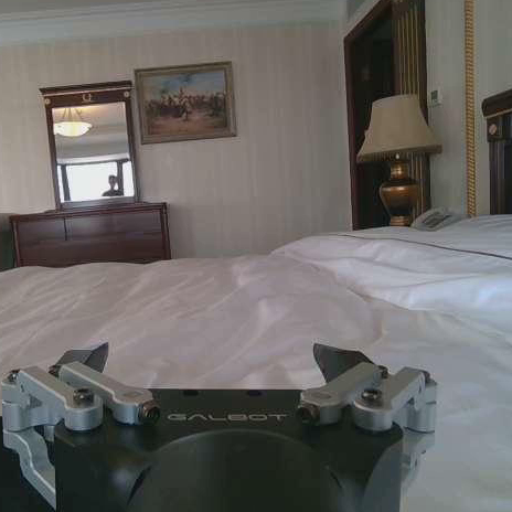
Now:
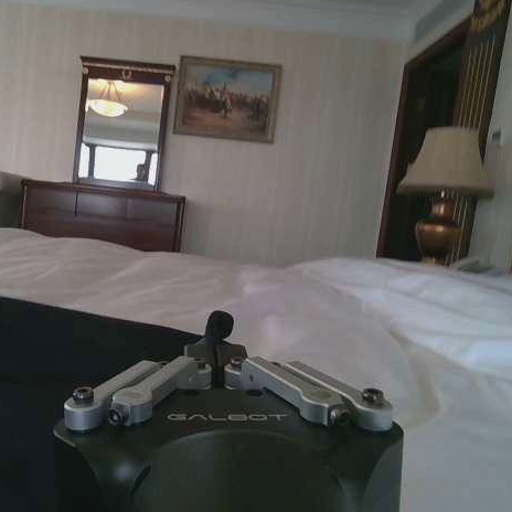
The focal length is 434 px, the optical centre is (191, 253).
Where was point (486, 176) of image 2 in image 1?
[431, 133]
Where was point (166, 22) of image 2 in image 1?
[114, 41]
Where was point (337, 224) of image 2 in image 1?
[310, 199]
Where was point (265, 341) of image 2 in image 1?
[259, 322]
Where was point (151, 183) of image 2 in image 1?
[131, 195]
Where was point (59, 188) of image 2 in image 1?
[45, 217]
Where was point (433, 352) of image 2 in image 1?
[388, 303]
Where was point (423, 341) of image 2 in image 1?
[381, 296]
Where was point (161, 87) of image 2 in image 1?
[122, 103]
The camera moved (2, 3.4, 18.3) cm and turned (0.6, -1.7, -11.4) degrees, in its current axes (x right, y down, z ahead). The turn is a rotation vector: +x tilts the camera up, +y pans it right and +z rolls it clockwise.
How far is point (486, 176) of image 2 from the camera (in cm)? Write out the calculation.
In image 1: (431, 133)
Lens distortion: small
Without the rotation = (431, 133) rotated by (-0.6, 1.7, 11.4) degrees = (466, 188)
Parallax in x = 466 − 486 = -20 px
Pixels from centre = 466 − 191 = 275 px
Depth = (focal length × move right − pixels from centre × move ahead) / parallax = (434 × 2 − 275 × 18.3) / (-20) = (868 − 5032.5) / (-20) = -4164.5 / (-20) = 208.2 cm
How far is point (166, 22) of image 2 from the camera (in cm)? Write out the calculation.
In image 1: (114, 41)
Lens distortion: small
Without the rotation = (114, 41) rotated by (-0.6, 1.7, 11.4) degrees = (170, 38)
Parallax in y = 38 − 22 = 16 px
Pixels from centre = 38 − 253 = -215 px
Depth = (focal length × move down − pixels from centre × move ahead) / parallax = (434 × 3.4 − (-215) × 18.3) / 16 = (1475.6 − (-3934.5)) / 16 = 5410.1 / 16 = 338.1 cm
